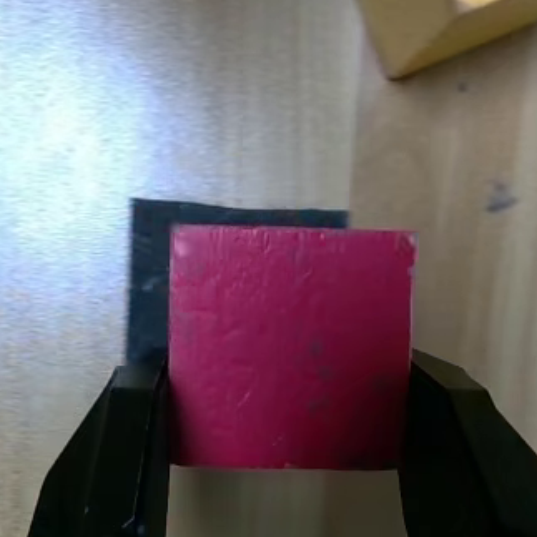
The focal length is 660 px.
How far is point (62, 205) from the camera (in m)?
0.142
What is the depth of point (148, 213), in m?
0.143
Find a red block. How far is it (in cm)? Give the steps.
Location: (291, 349)
Edges: (168, 346), (409, 351)
Size in pixels = sqrt((409 - 168)**2 + (351 - 346)**2) = 241 px
Actual size ~ 4.1 cm
Depth = focal length * actual size / size in pixels = 660 * 4.1 / 241 = 11.2 cm
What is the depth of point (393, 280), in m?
0.110
